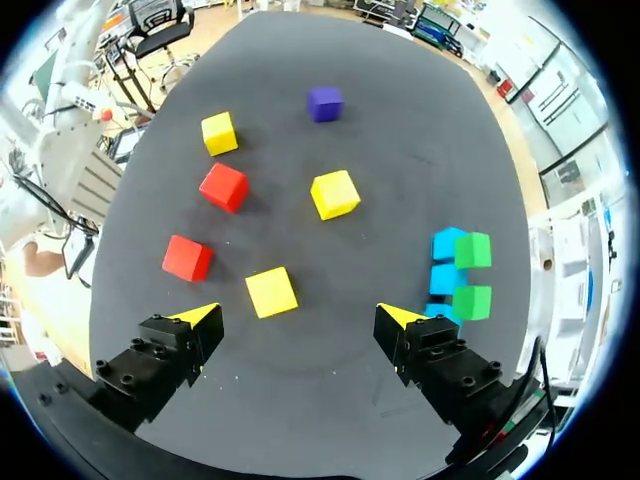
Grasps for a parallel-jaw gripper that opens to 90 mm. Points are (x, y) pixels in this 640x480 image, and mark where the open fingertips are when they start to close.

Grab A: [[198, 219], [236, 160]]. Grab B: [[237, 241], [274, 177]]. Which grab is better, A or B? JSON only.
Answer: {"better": "A", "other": "misses"}

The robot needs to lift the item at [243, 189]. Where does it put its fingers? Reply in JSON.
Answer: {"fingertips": [[188, 197], [263, 210]]}

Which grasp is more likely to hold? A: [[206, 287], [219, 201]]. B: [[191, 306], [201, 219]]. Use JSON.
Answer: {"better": "B", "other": "blocked"}

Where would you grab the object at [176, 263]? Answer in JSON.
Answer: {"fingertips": [[186, 298], [204, 224]]}

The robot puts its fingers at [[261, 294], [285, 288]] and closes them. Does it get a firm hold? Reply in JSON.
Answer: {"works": false, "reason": "too_narrow"}

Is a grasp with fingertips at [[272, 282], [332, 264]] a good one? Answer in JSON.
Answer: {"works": false, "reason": "finger_hits_object"}

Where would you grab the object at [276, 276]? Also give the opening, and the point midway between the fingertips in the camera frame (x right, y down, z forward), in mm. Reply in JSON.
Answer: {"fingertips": [[243, 301], [303, 281]], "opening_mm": 52, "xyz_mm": [-27, 47, 165]}

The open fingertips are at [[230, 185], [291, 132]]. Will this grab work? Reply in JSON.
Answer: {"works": false, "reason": "misses"}

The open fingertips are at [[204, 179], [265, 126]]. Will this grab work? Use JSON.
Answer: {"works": false, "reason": "slips"}

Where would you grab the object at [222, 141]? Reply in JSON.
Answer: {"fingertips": [[199, 146], [245, 131]]}

